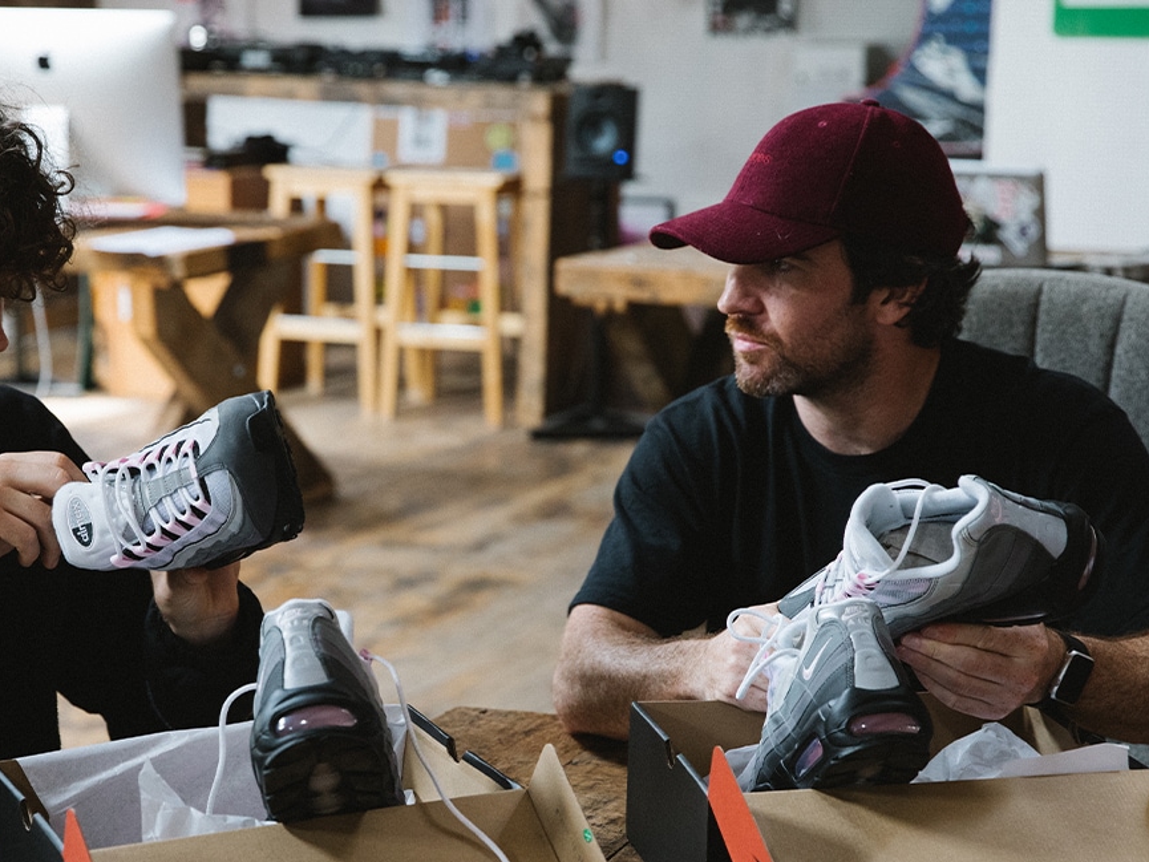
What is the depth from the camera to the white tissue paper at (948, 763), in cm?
109.0
